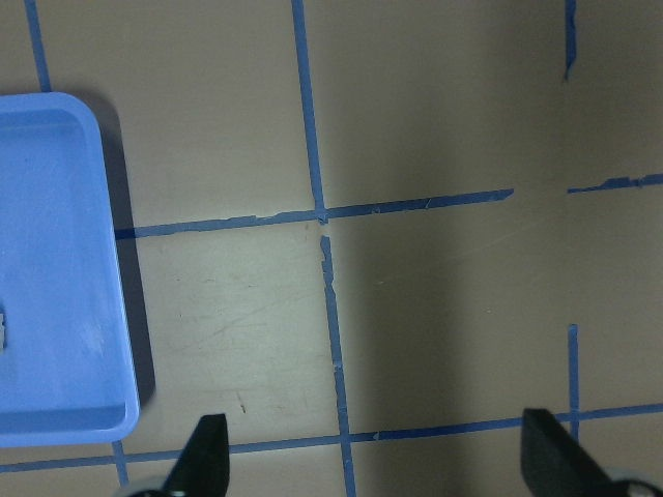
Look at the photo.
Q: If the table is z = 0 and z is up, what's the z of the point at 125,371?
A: Measured up from the table, the point at 125,371 is at 1.1 in.
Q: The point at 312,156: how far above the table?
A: Relative to the table, the height of the point at 312,156 is 0.0 in.
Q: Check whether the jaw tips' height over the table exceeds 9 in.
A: Yes
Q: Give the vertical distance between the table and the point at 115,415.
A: Relative to the table, the height of the point at 115,415 is 0.7 in.
